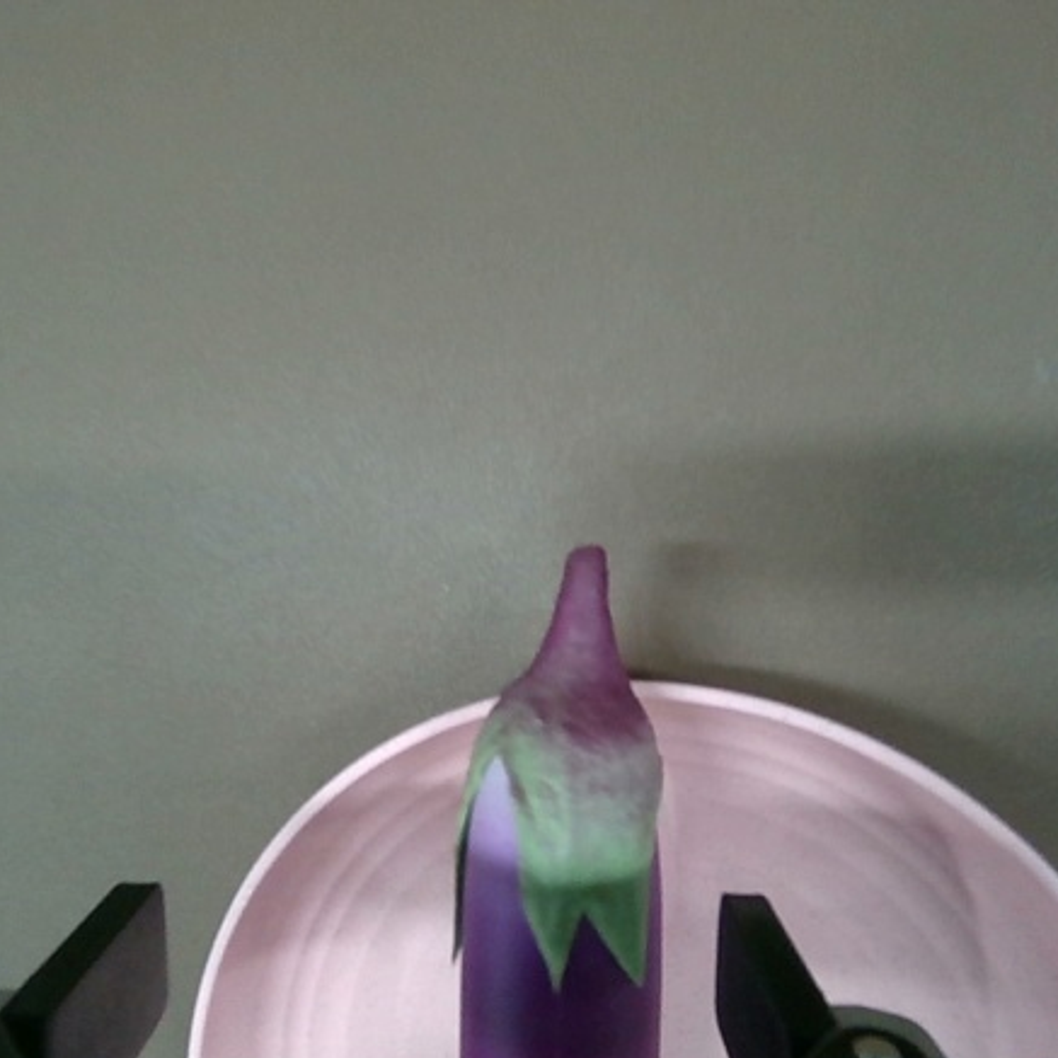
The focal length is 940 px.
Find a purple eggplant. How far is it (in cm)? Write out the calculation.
Location: (555, 846)
Endpoints: (458, 854), (654, 854)
Apparent size = 654 - 458 = 196 px
Real size: about 3.4 cm
Depth = focal length * real size / apparent size = 940 * 3.4 / 196 = 16.3 cm
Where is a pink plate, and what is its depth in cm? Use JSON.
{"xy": [921, 913], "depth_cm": 18.8}
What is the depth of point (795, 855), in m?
0.20
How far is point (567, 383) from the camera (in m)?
0.21
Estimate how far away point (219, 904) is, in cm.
23.5
